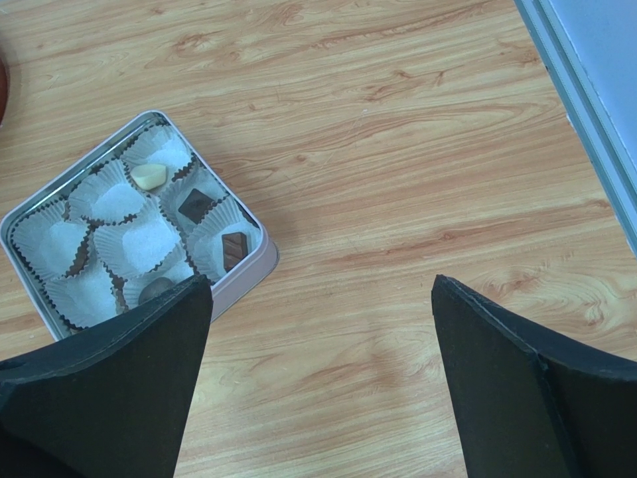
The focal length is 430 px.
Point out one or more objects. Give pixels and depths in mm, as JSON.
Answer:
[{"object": "tin", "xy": [247, 286], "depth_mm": 374}]

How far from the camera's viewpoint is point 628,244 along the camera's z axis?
36.4cm

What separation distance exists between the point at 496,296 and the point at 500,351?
0.969ft

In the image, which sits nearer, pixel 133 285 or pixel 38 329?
pixel 133 285

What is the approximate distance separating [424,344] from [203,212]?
0.227 metres

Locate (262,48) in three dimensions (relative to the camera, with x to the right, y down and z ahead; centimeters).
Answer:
(-6.3, -21.4, 47.9)

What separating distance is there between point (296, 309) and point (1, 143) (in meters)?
0.390

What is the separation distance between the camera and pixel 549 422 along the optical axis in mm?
71

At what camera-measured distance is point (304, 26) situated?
0.482 metres

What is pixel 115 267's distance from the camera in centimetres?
37.9

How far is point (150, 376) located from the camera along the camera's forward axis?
0.326ft

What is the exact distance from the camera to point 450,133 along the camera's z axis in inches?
16.43

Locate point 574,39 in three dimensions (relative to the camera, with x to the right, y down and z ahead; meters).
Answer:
(0.292, -0.227, 0.478)

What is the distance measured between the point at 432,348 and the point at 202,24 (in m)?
0.439

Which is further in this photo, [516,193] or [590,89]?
[590,89]

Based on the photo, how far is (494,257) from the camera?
373 millimetres

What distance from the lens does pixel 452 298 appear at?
125 mm

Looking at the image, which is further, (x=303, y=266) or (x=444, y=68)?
(x=444, y=68)
